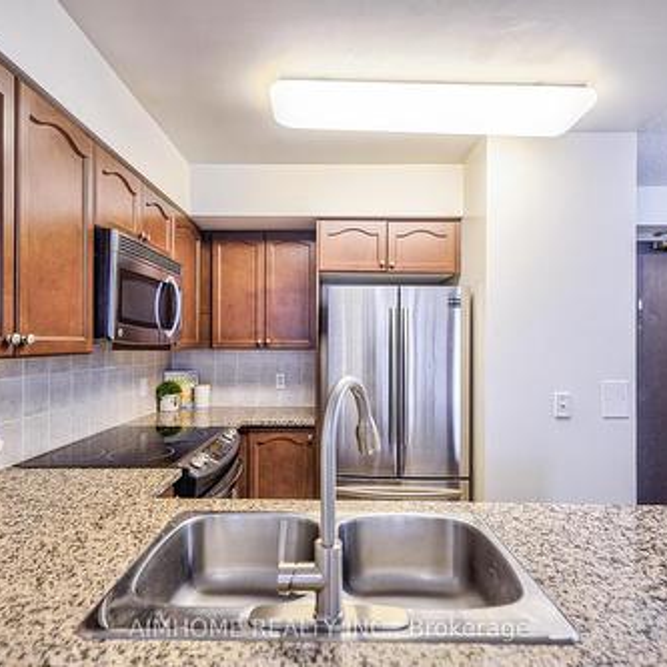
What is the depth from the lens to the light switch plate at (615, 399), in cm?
240.2
